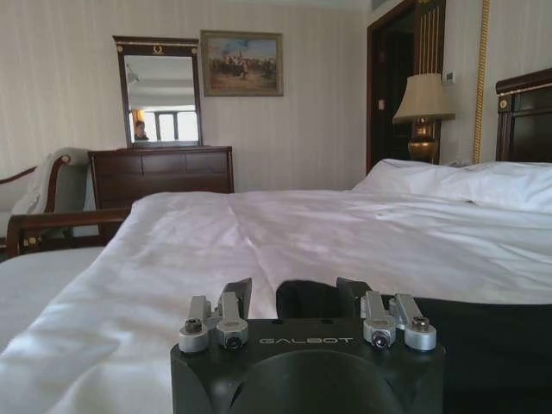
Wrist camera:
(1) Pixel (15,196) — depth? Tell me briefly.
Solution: Around 9.5 ft.
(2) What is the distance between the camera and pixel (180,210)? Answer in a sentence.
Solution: I'd say 3.6 ft.
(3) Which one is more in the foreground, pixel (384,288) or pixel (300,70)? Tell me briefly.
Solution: Should be pixel (384,288).
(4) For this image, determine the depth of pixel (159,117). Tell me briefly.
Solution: 10.5 ft, roughly.
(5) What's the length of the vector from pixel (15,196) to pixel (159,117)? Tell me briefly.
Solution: Straight line: 4.6 ft.
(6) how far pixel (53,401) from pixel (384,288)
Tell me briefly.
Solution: roughly 1.3 ft
